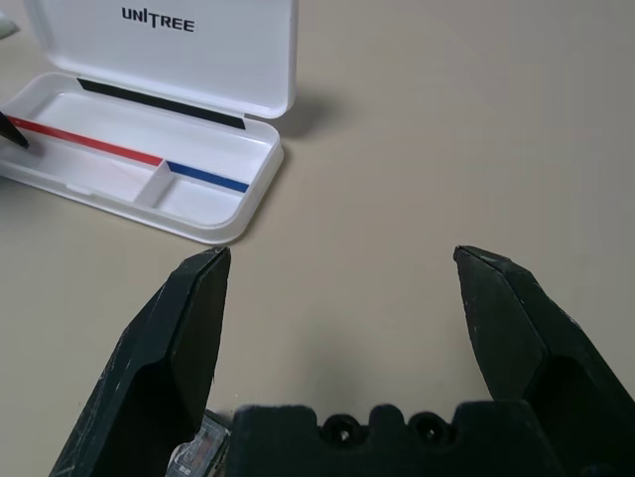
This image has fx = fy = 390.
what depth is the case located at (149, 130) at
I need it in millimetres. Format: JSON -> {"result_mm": 272}
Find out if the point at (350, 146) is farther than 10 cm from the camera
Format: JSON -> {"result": true}
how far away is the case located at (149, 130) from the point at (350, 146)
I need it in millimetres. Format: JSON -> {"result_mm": 140}
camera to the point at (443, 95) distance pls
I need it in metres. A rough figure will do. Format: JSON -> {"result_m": 0.28}
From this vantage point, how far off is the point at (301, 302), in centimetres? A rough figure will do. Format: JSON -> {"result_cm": 20}
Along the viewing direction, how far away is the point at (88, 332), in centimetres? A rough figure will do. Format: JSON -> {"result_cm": 19}
